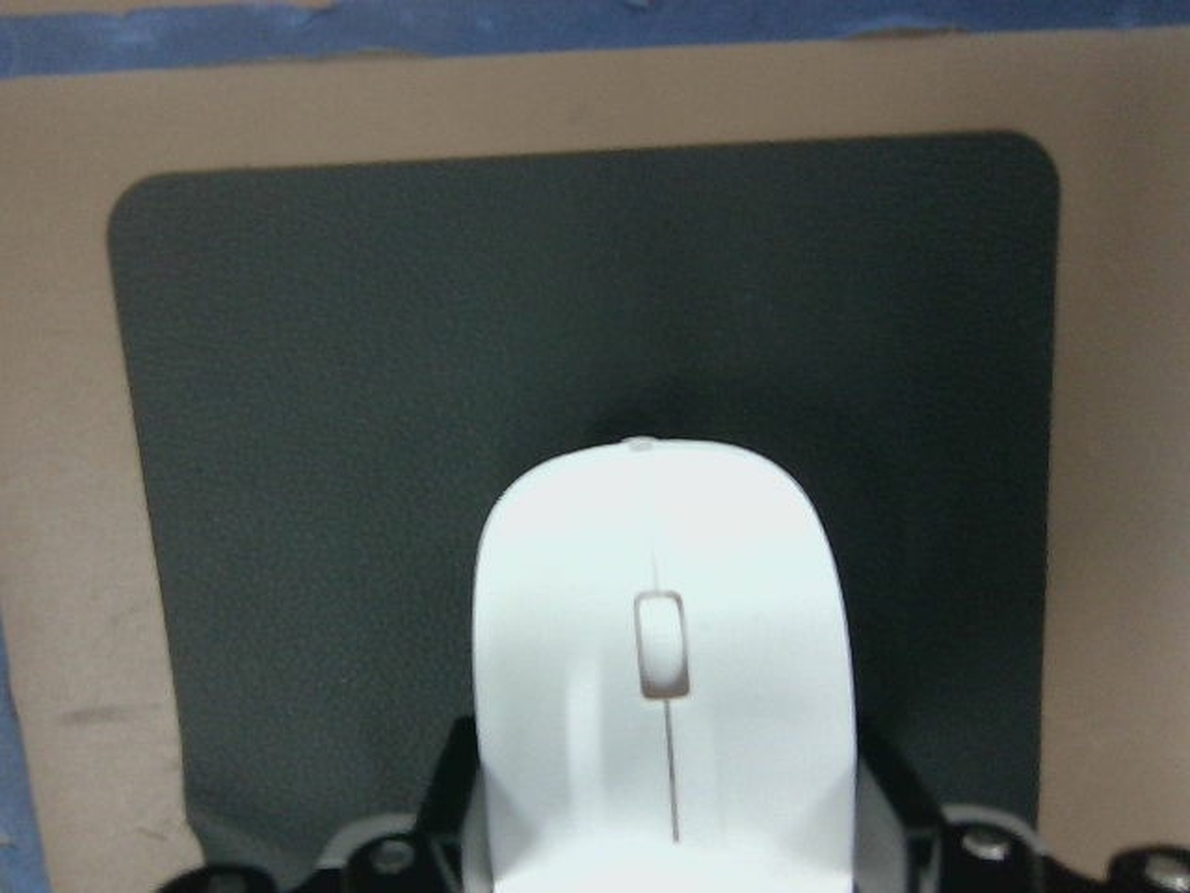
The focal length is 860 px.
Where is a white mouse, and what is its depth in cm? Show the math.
Pixel: (666, 706)
Opposite edges: (475, 666), (848, 666)
Size in the image = 848 - 475 = 373 px
Real size ≈ 5.8 cm
Distance from the camera = focal length * real size / size in the image = 860 * 5.8 / 373 = 13.4 cm
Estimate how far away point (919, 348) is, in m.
0.152
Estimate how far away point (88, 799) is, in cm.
16.4
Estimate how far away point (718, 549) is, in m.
0.132
